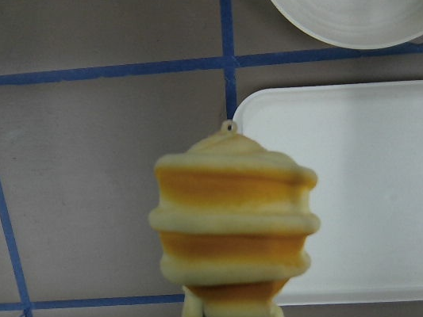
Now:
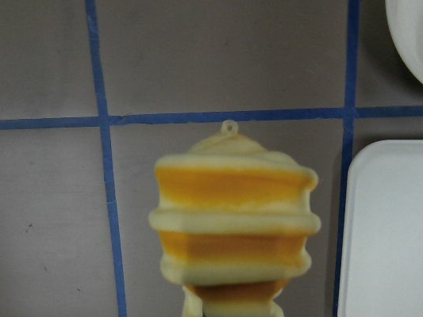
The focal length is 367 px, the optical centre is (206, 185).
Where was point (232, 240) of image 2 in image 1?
moved
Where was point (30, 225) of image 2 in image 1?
out of view
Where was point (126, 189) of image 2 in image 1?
[6, 156]
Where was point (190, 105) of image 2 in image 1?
[60, 61]
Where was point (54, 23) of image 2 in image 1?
out of view
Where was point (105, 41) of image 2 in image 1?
out of view
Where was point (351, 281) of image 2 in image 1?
hidden
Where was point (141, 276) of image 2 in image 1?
[36, 249]
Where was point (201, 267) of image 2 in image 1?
moved
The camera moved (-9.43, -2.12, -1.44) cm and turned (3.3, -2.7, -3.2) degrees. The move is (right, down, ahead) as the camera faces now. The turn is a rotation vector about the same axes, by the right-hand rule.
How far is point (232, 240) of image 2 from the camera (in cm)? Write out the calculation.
In image 1: it moved, so can't triangulate
Depth by eye ≈ 11.6 cm
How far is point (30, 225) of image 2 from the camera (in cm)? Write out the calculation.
In image 1: out of view, so can't triangulate
Depth by eye ≈ 40.2 cm
